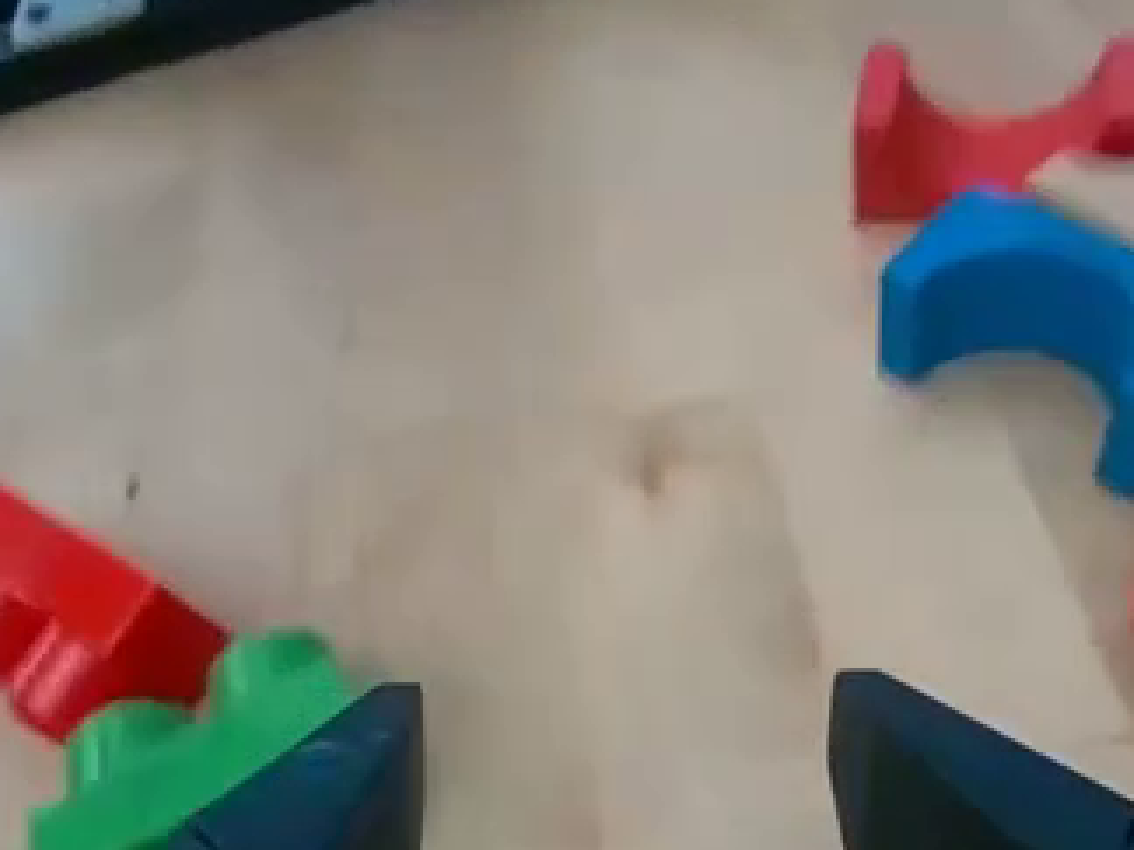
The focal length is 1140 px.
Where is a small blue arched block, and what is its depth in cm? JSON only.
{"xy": [1006, 281], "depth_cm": 22.2}
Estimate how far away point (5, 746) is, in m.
0.251
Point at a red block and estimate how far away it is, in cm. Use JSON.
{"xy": [57, 624], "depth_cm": 22.9}
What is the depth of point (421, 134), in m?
0.335
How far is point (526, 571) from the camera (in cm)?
24.1
